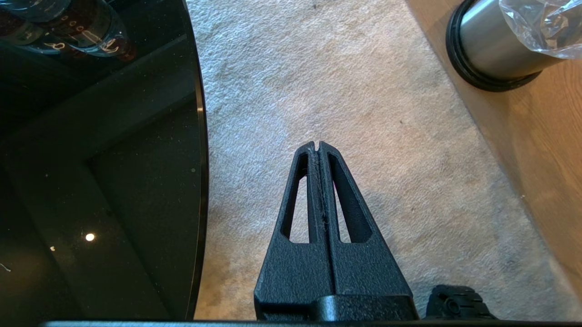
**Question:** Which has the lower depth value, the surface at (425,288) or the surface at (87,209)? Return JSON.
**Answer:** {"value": "surface at (87,209)"}

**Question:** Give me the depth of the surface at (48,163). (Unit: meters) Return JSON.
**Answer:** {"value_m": 0.209}

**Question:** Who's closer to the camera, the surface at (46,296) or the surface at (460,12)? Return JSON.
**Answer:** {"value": "surface at (46,296)"}

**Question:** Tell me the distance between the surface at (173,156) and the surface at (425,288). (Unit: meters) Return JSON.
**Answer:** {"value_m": 0.648}

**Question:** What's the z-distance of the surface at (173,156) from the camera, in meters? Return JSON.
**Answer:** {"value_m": 0.204}

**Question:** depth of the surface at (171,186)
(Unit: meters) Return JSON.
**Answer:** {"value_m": 0.204}

